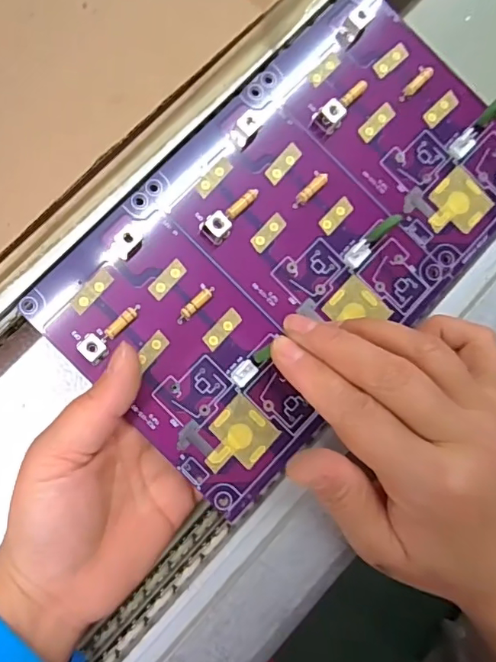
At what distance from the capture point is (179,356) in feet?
0.79

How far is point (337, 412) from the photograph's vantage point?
0.707 ft

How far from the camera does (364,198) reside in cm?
27.6

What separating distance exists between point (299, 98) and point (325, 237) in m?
0.07

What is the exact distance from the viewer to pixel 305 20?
27.7cm

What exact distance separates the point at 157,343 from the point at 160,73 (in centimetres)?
12.5

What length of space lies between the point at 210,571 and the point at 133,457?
62mm

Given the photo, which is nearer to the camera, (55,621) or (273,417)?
(55,621)

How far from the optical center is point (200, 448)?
0.782 ft

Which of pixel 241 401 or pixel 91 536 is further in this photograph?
pixel 241 401

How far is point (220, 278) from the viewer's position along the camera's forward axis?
0.822 ft

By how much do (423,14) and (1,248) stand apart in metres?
0.40

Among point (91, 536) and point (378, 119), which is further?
point (378, 119)

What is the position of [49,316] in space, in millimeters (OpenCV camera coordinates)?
(-94, -7, 226)

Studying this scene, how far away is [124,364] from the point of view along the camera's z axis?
0.20 metres

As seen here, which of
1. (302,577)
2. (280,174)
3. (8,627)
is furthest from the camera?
(280,174)

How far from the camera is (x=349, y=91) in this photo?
0.910 feet

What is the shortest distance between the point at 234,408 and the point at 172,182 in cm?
11.6

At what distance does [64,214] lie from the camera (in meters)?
0.22

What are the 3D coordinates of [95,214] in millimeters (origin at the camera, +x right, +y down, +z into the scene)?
(-74, -55, 233)

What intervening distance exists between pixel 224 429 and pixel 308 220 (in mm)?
113

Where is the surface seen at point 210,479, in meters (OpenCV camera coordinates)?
(-0.020, 0.070, 0.238)

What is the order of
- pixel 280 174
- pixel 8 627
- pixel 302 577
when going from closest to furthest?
1. pixel 8 627
2. pixel 302 577
3. pixel 280 174
